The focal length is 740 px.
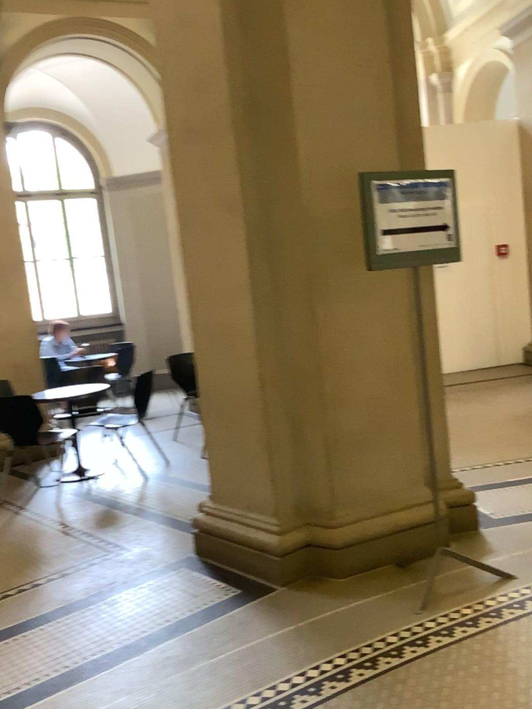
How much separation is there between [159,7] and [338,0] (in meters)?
0.84

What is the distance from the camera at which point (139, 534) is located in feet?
14.4

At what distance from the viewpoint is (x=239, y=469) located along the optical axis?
3668 millimetres

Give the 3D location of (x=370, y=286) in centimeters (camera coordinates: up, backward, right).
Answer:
(33, -361, 51)

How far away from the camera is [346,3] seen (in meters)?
3.47

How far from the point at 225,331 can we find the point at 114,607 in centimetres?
139

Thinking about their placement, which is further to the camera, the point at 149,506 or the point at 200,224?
the point at 149,506

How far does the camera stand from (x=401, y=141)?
3.77 meters

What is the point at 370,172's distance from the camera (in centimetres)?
356

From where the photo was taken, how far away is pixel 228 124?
3428mm

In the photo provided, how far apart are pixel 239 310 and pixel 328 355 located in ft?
1.58

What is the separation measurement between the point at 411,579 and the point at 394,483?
527mm

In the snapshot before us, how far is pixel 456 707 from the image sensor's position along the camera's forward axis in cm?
234

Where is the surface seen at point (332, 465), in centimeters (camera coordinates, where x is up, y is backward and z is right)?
(-54, -357, 32)

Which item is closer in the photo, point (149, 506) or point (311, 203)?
point (311, 203)

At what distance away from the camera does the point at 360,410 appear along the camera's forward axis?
3602 millimetres

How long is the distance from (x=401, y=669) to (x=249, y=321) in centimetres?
163

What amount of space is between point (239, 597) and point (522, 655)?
4.17 ft

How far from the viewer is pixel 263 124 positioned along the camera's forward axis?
3.41 metres

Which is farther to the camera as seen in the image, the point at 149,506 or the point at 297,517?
the point at 149,506

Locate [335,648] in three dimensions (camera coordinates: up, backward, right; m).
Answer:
(-1.12, -2.78, 0.26)
